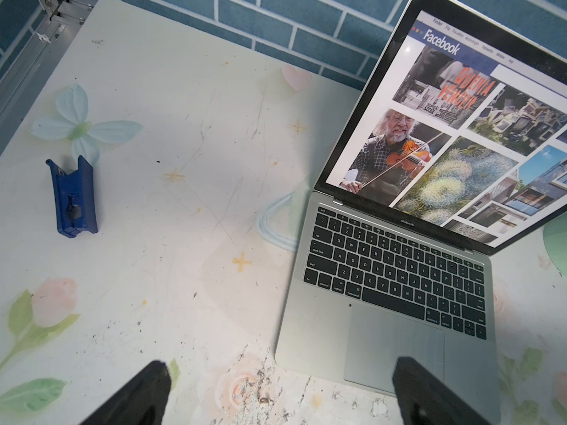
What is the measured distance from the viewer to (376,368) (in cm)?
27.7

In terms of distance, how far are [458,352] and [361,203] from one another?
0.225 meters

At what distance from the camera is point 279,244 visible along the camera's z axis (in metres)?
0.309

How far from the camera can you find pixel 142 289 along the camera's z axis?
0.837 feet

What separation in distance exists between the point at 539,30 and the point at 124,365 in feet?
2.080

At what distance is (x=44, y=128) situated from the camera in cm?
29.0

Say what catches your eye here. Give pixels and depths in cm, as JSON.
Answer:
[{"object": "blue clip", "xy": [74, 199], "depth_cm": 25.5}]

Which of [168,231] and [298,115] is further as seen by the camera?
[298,115]

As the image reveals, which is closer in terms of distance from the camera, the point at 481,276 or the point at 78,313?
the point at 78,313

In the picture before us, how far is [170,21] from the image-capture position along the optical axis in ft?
1.300

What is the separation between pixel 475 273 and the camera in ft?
1.172

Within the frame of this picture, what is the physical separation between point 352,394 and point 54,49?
23.08 inches

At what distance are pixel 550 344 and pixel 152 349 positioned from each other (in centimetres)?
56.3

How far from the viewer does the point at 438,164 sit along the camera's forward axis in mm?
281

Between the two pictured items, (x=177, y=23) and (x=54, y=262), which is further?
(x=177, y=23)

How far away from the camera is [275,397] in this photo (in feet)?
0.820

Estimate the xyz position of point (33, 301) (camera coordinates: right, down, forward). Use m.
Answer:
(-0.248, 0.082, 0.229)

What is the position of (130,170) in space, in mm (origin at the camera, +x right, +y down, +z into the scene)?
(-189, -48, 296)
